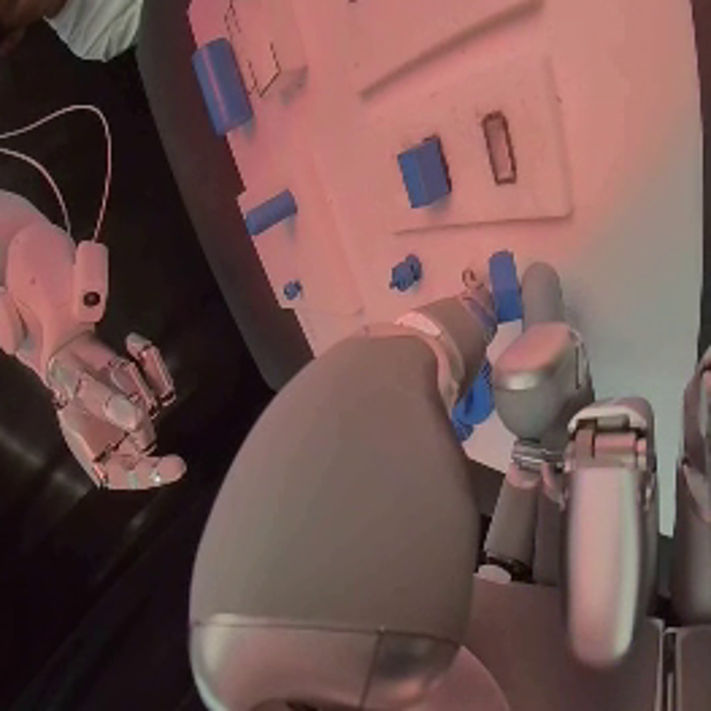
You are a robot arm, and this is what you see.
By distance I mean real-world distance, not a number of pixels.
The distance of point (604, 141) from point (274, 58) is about 19 cm.
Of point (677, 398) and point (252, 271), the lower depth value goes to point (677, 398).
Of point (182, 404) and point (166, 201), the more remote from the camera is point (182, 404).
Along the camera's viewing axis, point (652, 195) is 10 cm out.
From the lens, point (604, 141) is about 10 cm away.
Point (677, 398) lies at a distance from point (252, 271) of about 45 cm.
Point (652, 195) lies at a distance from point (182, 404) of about 112 cm.
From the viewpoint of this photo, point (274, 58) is 20 cm away.
